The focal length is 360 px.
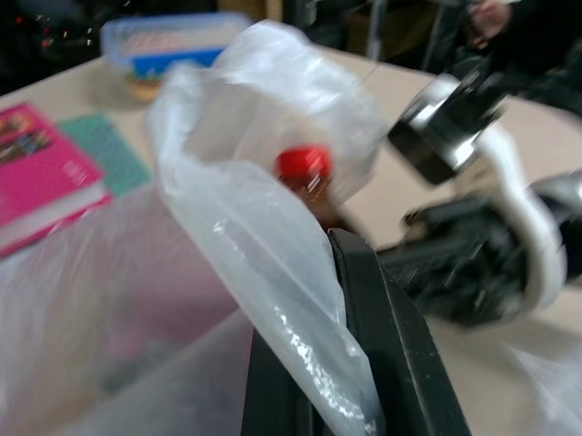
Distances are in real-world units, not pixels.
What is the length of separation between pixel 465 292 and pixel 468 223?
0.091 ft

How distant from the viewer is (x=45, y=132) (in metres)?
0.332

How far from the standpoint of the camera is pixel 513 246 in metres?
0.142

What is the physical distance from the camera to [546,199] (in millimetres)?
161

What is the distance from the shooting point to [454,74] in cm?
14.1

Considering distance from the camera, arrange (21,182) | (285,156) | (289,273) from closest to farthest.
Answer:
(289,273) < (285,156) < (21,182)

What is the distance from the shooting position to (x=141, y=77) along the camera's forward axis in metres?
0.436

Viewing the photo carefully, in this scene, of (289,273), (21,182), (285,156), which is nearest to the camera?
(289,273)

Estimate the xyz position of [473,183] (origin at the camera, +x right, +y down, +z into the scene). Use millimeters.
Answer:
(81, -16, 159)

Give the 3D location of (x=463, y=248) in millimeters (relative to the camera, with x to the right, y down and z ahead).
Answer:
(67, 11, 139)

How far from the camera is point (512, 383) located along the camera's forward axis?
24.0 cm

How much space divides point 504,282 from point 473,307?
0.051 feet

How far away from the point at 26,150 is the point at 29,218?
0.084 metres

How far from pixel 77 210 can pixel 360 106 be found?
255 mm

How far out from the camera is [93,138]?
1.248 feet

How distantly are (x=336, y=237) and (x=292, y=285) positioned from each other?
0.023 m

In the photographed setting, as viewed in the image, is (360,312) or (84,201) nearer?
(360,312)

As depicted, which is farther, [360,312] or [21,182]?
[21,182]

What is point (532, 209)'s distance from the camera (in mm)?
140

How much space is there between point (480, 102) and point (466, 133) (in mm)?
14

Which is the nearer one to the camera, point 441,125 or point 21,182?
point 441,125

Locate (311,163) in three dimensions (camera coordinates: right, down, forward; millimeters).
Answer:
(8, -22, 139)

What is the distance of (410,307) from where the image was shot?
6.7 cm
